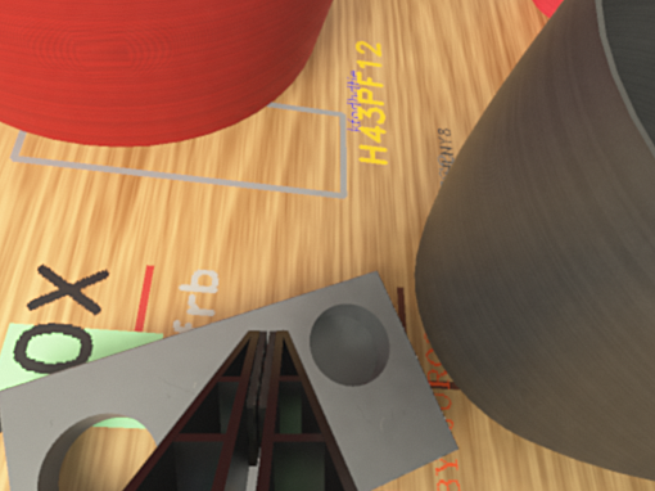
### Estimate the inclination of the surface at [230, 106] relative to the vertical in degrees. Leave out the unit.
7

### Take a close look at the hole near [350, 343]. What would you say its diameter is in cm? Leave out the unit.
3.1

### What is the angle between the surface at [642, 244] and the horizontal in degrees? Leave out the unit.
90

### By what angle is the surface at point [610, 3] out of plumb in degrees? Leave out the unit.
1

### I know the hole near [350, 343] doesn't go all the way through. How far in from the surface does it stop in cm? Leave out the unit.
1.5

